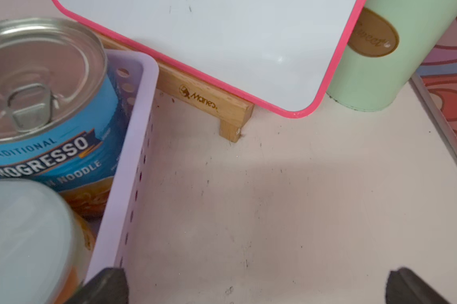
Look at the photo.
The can at 14,91 lies to the gripper's left.
The gripper's vertical error to the can at 14,91, expressed in its own frame, is 4 cm up.
Measured along the approach axis, the fingertips are short of the can at 14,91 by 7 cm.
